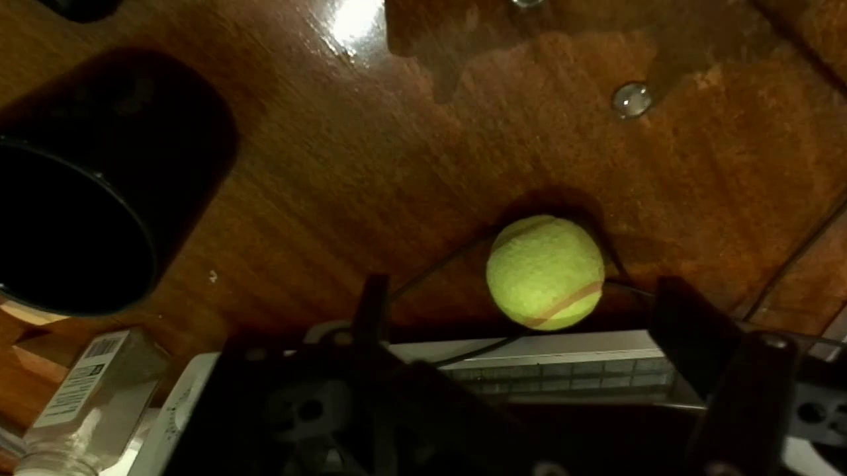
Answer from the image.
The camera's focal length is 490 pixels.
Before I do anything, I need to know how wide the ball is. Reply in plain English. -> I'd put it at 6.2 centimetres.
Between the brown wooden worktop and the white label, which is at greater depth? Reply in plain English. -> That's the white label.
